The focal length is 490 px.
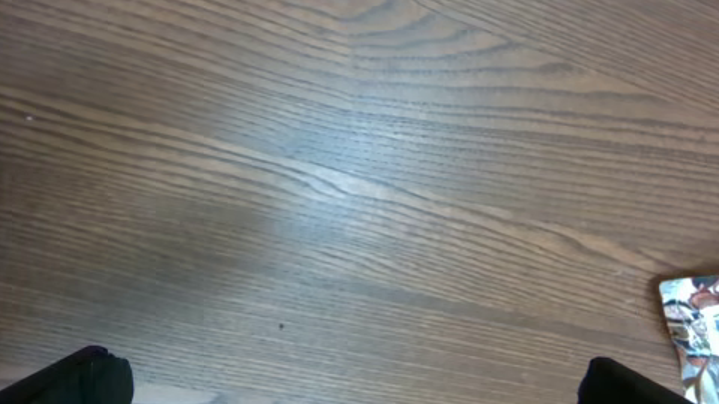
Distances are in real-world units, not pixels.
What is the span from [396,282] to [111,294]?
7.33 inches

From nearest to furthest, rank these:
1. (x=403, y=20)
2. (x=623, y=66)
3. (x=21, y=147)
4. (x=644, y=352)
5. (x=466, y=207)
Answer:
(x=21, y=147), (x=403, y=20), (x=466, y=207), (x=623, y=66), (x=644, y=352)

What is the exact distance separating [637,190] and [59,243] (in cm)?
41.7

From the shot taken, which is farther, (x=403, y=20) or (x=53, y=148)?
(x=403, y=20)

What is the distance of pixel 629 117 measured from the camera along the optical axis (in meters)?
0.382

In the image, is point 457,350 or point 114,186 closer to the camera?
point 114,186

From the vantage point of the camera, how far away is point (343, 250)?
33.3cm

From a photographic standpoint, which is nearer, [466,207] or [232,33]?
[232,33]

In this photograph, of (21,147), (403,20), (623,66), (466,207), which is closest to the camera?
(21,147)

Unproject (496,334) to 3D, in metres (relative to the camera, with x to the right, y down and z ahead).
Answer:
(0.104, 0.100, 0.369)

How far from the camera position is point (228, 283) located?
1.036 ft

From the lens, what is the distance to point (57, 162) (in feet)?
0.934

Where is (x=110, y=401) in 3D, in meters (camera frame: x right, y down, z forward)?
(-0.048, 0.039, 0.093)

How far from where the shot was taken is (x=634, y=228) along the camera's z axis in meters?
0.392

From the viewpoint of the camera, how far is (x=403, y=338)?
35.0 cm

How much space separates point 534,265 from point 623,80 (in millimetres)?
160

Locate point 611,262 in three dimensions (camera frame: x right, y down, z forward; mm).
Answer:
(201, 48, 390)

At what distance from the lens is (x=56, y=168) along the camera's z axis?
28.5cm

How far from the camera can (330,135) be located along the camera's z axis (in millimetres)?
324

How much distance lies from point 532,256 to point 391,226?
11.5 centimetres

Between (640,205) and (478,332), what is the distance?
168 millimetres

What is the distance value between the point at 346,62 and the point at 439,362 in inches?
8.86

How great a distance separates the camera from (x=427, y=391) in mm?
359
